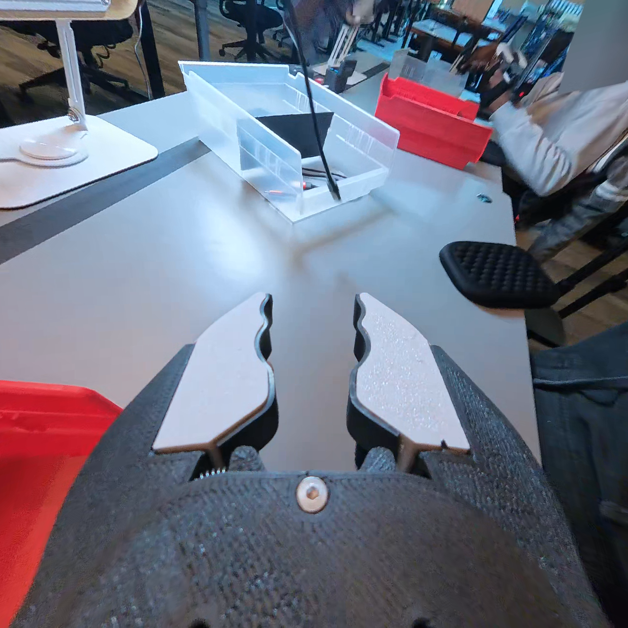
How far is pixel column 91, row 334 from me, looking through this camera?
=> About 23.9 cm.
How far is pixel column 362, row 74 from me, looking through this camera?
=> About 109.4 cm.
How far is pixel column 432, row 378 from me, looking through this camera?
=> About 8.0 cm.
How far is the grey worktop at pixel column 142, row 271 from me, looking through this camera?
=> About 28.9 cm.
